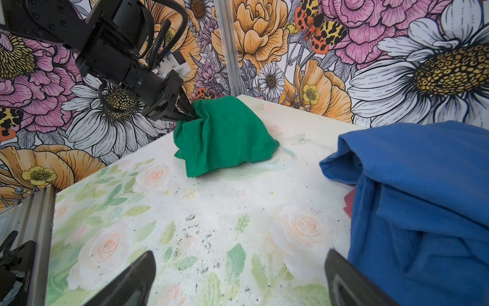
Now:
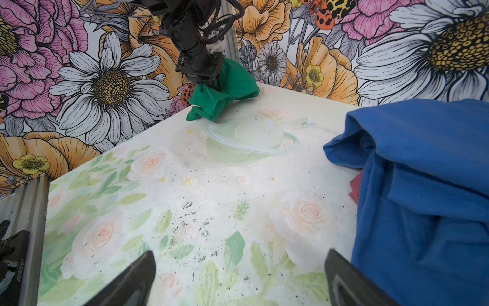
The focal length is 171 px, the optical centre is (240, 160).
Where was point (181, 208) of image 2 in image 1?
[184, 221]
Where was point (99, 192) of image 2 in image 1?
[105, 204]
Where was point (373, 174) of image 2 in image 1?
[364, 191]
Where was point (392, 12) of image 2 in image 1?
[380, 42]
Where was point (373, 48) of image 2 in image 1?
[364, 72]
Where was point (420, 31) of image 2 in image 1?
[405, 59]
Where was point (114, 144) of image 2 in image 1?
[119, 157]
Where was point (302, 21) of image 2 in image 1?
[298, 45]
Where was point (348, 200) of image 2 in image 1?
[343, 214]
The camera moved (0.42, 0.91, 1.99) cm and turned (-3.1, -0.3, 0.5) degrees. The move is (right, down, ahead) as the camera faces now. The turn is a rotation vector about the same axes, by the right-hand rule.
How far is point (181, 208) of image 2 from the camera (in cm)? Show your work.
In image 1: (184, 221)
Lens distortion: small
Without the rotation = (184, 221) rotated by (3.1, 0.3, -0.5) degrees = (186, 211)
Parallax in x = 186 - 181 = 5 px, too small to triangulate
Estimated depth ≈ 31.7 cm
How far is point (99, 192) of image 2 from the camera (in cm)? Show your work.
In image 1: (105, 204)
Lens distortion: small
Without the rotation = (105, 204) rotated by (3.1, 0.3, -0.5) degrees = (108, 195)
Parallax in x = 108 - 99 = 9 px, too small to triangulate
Estimated depth ≈ 38.8 cm
